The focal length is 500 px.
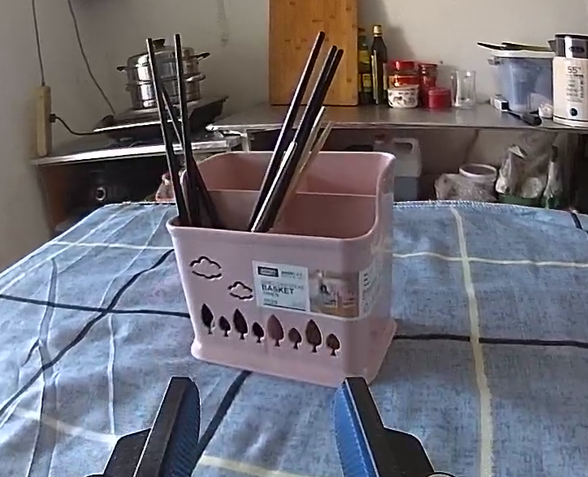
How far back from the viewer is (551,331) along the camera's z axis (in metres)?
0.36

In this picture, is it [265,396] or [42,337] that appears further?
[42,337]

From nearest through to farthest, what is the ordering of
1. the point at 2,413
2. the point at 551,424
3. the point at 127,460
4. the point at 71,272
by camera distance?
the point at 127,460 → the point at 551,424 → the point at 2,413 → the point at 71,272

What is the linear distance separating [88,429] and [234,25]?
1633 millimetres

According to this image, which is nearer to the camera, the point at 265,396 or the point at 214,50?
the point at 265,396

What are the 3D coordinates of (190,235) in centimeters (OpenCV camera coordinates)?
(-7.0, -0.2, 33.3)

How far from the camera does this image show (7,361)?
36.9 centimetres

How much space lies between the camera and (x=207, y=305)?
0.35 meters

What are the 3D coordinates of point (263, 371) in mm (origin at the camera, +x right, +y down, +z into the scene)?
(-21, 95, 351)

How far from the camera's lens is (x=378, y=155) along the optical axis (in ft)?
1.17

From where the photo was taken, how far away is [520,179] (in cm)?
148.2

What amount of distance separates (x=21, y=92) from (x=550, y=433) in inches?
64.46

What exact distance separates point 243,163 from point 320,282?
0.461 ft

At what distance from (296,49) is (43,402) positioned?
149.6 centimetres

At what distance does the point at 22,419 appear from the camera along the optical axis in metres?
0.30

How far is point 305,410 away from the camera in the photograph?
0.31 meters

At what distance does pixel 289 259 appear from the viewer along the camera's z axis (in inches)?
12.14

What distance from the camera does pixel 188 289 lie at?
357 mm

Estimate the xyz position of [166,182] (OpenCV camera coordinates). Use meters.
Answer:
(-0.388, -0.176, 1.499)

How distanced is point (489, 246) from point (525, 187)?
3.640ft

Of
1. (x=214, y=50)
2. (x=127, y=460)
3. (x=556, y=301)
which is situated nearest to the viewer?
(x=127, y=460)

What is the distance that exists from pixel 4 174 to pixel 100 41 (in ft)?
2.28

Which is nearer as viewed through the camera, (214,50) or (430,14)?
(430,14)
